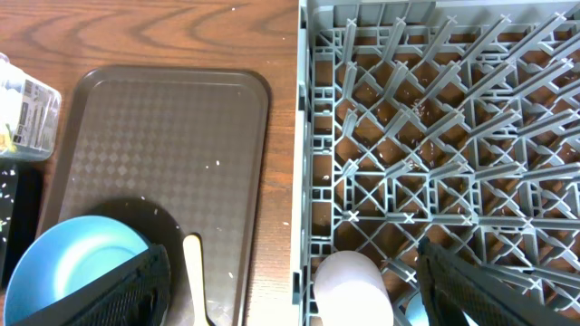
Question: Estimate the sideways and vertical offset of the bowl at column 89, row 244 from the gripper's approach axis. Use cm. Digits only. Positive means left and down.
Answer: +26.7, +19.2

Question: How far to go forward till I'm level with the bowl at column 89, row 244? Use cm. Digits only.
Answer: 23.6

